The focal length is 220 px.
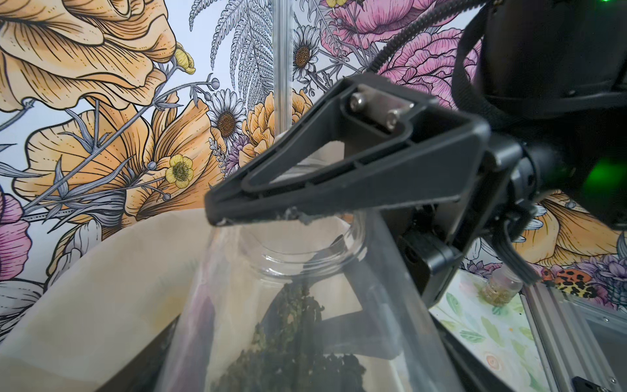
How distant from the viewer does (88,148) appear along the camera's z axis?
29.5 centimetres

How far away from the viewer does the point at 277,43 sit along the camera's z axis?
57.7 centimetres

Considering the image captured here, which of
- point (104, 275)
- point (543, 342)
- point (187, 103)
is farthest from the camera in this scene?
point (543, 342)

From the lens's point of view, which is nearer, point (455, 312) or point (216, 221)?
point (216, 221)

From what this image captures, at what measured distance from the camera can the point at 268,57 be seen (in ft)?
1.89

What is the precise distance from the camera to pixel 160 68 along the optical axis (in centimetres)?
35.1

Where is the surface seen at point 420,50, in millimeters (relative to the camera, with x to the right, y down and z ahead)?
(243, -278, 469)

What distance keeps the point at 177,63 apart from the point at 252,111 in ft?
0.72

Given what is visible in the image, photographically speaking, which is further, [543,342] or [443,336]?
[543,342]

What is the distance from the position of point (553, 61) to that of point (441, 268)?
99 millimetres

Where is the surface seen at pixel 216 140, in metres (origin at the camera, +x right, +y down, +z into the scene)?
(-0.201, -0.103, 0.490)

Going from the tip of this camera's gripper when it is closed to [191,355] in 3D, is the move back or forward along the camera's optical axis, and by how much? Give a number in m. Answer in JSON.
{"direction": "back", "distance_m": 0.038}

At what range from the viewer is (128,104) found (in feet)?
1.06

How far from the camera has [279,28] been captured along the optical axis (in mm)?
560

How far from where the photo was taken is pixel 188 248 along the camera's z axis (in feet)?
0.85

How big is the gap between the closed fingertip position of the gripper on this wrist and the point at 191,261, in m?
0.22

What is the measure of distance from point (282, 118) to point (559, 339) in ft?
2.64

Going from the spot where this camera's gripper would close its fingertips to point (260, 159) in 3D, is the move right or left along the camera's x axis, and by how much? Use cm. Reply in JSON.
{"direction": "left", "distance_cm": 1.8}

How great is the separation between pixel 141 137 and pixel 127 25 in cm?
14.4

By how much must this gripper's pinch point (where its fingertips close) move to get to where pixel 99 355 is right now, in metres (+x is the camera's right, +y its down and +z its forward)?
(-0.165, 0.073, 0.079)

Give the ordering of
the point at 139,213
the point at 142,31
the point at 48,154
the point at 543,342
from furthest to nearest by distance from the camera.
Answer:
the point at 543,342 → the point at 139,213 → the point at 142,31 → the point at 48,154

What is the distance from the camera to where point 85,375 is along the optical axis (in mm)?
162

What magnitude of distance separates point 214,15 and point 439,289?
0.52 m

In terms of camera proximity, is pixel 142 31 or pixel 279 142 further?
pixel 142 31

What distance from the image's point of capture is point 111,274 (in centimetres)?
20.1

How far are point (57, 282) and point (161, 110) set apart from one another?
0.917 feet

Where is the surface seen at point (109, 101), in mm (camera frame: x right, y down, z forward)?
(-272, -114, 304)
